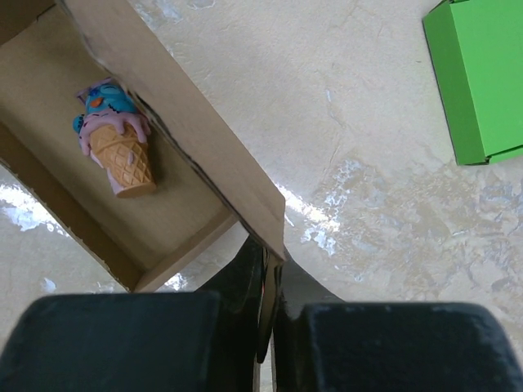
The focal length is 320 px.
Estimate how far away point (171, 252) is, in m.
0.219
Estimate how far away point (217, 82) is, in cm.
22.9
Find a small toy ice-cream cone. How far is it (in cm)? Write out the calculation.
Location: (113, 136)
Edges: (112, 110), (121, 197)
Size in the image = √((121 − 112)² + (197 − 110)²) = 87 px
Actual size ≈ 4.9 cm
Distance from the camera = focal length × actual size ÷ size in the image = 320 × 4.9 ÷ 87 = 18.0 cm
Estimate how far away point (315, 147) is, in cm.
24.3
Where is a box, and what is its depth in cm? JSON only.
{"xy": [475, 36], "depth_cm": 23.8}
